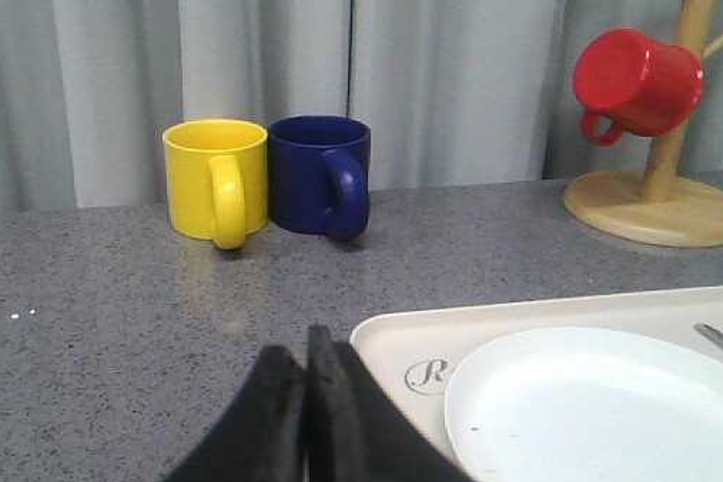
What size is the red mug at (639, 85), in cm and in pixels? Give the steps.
True span: about 8.7 cm
Endpoints: (629, 29), (649, 136)
Apparent span = sqrt((649 - 629)^2 + (136 - 29)^2) = 109 px
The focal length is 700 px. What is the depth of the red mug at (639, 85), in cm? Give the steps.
Depth = focal length * true span / apparent span = 700 * 8.7 / 109 = 55.9 cm
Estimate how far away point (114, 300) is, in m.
0.505
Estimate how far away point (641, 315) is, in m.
0.478
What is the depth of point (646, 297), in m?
0.485
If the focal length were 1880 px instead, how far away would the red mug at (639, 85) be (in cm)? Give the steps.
Depth = focal length * true span / apparent span = 1880 * 8.7 / 109 = 150.1 cm
